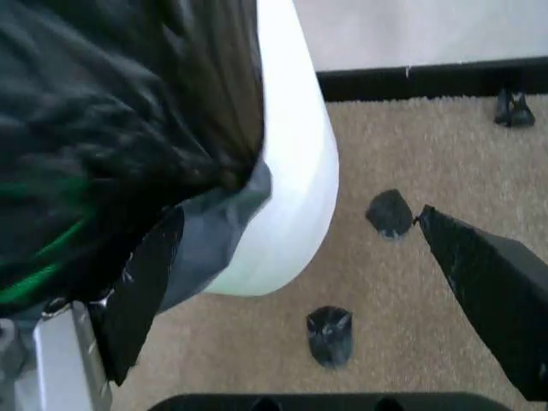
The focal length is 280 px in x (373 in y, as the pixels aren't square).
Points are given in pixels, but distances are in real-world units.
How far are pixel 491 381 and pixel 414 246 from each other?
0.475ft

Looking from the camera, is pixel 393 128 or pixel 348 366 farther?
pixel 393 128

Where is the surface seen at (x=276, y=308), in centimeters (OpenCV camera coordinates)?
(0.8, 11.1, 41.2)

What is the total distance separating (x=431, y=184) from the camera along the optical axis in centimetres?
43.1

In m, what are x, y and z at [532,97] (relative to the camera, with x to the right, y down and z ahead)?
(0.425, -0.136, 0.448)

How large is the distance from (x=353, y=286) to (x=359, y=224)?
0.076 meters

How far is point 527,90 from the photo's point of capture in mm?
447

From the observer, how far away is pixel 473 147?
438mm

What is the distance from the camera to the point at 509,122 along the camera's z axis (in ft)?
1.427

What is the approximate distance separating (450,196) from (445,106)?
13.9 centimetres

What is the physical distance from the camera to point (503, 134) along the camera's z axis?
43.5 cm

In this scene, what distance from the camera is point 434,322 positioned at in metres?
0.358

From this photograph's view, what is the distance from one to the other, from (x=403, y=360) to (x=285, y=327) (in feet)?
0.510

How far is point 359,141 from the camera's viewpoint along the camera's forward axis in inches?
19.49

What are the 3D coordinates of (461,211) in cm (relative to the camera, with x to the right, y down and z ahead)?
(27.8, 0.3, 40.3)

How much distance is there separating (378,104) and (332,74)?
0.308 ft

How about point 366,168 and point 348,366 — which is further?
point 366,168

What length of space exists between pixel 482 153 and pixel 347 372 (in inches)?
13.02

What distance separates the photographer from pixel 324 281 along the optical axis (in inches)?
16.28

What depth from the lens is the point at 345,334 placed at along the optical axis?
37.3 cm
